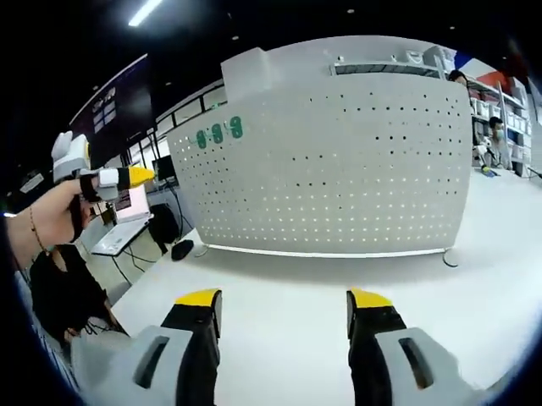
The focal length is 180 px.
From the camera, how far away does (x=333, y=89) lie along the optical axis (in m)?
0.240

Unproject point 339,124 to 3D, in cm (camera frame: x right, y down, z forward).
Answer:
(9.6, -14.0, 26.7)

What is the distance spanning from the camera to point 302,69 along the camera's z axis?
212.3 cm

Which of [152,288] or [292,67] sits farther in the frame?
[292,67]

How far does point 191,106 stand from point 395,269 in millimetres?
4737

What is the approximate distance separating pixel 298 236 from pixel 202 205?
0.271 meters

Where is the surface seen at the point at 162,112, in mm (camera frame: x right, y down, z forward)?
(-3212, -2559, 3500)

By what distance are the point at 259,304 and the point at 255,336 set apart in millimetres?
73

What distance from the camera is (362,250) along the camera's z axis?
36.1cm

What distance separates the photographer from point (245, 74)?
2289 mm

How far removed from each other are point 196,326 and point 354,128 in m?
0.317

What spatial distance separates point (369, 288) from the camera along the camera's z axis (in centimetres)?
28.5

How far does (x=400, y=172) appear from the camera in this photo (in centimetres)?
26.4

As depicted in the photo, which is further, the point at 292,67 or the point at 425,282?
the point at 292,67

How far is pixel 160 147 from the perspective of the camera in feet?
12.666

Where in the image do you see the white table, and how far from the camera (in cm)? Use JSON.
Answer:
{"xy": [279, 296], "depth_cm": 32.1}

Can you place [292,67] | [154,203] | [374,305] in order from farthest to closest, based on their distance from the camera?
[154,203] → [292,67] → [374,305]

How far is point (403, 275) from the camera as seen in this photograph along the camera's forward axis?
0.283m
